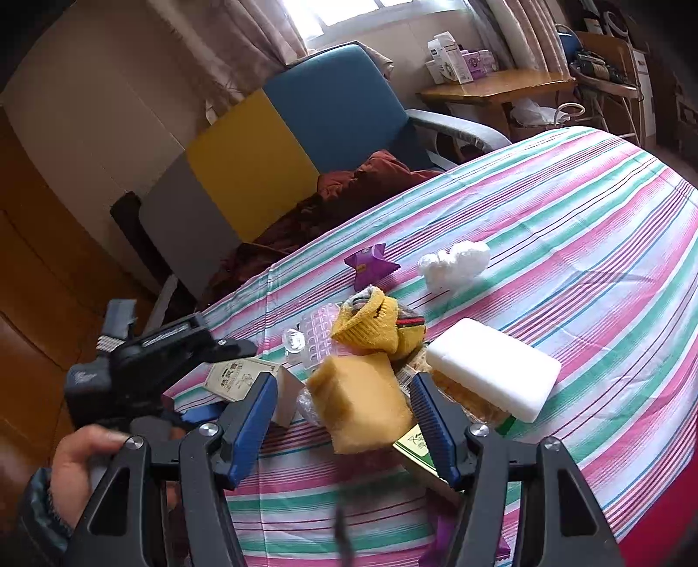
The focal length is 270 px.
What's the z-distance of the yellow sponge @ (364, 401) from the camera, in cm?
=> approximately 16.4 cm
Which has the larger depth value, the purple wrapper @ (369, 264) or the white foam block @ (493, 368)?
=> the purple wrapper
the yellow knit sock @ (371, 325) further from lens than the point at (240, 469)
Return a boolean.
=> true
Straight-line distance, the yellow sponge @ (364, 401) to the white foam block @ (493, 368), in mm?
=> approximately 90 mm
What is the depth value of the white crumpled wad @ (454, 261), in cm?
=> approximately 23.3 cm
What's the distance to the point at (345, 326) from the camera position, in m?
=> approximately 0.210 m
